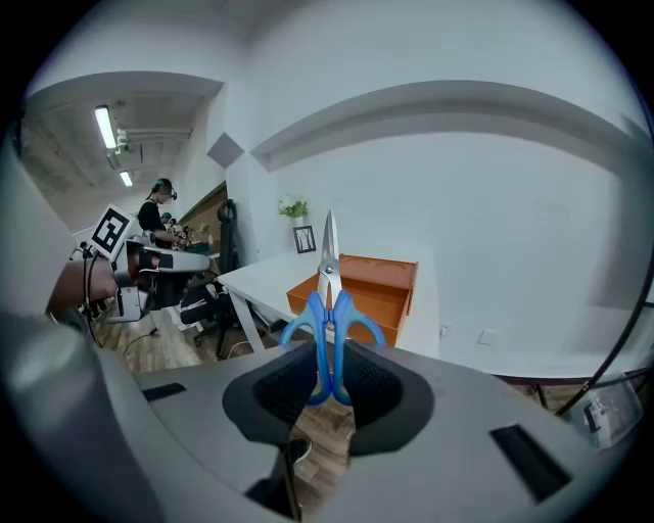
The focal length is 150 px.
I want to know how far pixel (227, 277) is from the camera.
~73.5cm

Please report the distance between the lens and pixel (318, 250).
~110.8cm

Report the depth value at pixel (271, 164).
~127.1cm

How much is the distance from pixel (190, 203) to pixel (271, 164)?
~302.0cm

Estimate depth: pixel (270, 129).
~93.2cm

What's the difference between how far pixel (190, 203) is and how far pixel (295, 176) is from the camera?
~156.0cm

So how far away from us is pixel (446, 181) in this picture?
~66.2cm

